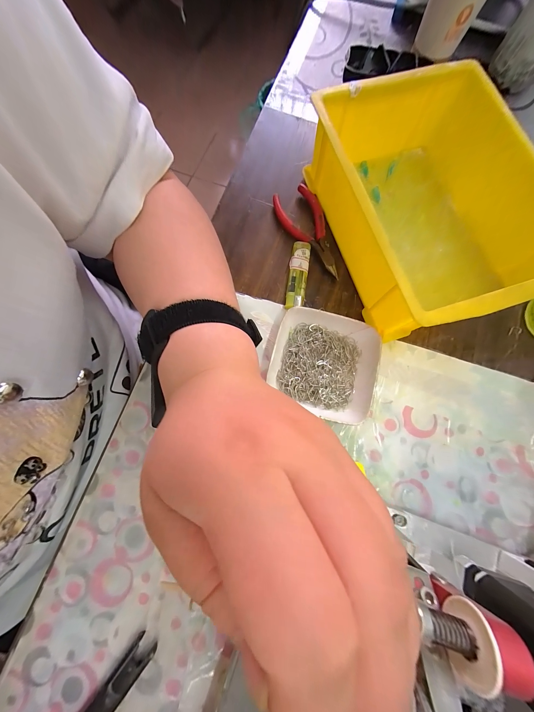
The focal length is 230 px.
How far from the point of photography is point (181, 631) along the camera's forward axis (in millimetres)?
183

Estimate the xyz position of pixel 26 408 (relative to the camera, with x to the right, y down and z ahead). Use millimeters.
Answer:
(-142, 31, 135)

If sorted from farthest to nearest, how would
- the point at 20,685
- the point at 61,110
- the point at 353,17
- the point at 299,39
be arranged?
the point at 299,39 > the point at 353,17 > the point at 20,685 > the point at 61,110

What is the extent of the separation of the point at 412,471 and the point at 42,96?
1.175 ft

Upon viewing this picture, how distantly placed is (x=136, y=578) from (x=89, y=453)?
116 mm

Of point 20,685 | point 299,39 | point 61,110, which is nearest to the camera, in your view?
point 61,110

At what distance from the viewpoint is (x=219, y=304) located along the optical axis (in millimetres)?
155

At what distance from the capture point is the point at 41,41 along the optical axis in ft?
0.370

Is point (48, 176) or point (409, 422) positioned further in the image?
point (409, 422)

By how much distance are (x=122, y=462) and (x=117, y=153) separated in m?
0.238

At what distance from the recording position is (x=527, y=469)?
0.214 metres

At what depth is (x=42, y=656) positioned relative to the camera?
0.180 meters

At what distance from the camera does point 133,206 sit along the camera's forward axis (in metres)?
0.166

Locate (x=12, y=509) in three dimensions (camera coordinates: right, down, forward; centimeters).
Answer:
(-15.9, 9.6, 14.3)

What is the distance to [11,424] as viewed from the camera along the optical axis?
0.129 meters

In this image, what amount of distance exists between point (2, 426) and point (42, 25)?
205 millimetres

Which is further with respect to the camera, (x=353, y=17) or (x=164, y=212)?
(x=353, y=17)

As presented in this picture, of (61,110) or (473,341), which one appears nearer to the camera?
(61,110)

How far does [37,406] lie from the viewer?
0.140 m

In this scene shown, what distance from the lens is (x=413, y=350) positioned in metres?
0.240

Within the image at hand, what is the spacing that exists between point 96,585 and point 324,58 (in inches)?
26.67

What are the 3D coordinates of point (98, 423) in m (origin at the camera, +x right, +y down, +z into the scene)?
(-0.168, 0.067, 0.228)

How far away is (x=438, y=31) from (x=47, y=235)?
1.632ft
